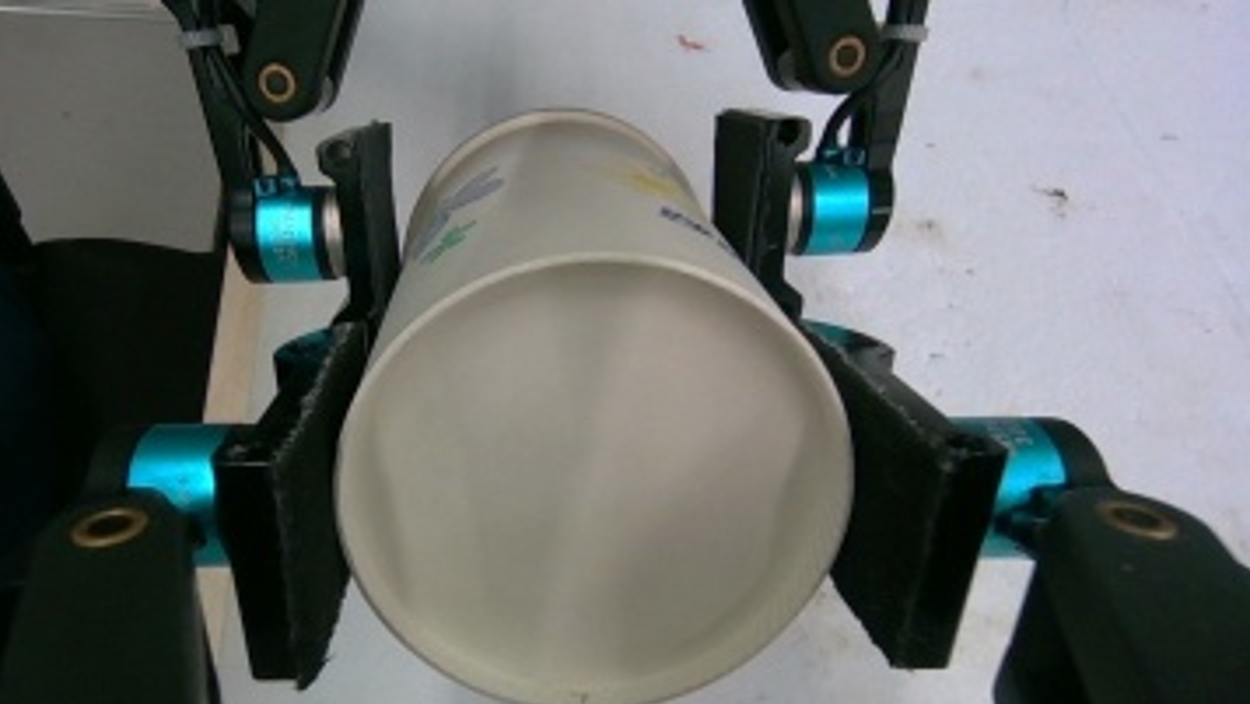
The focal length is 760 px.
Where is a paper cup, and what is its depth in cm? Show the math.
Location: (593, 488)
Edge pixels: (361, 583), (760, 287)
Apparent size = sqrt((760 - 361)**2 + (583 - 287)**2) = 497 px
Actual size ~ 5.3 cm
Distance = focal length * actual size / apparent size = 760 * 5.3 / 497 = 8.1 cm
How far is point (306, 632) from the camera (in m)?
0.082
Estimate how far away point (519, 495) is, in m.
0.083
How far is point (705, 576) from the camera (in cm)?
8.8
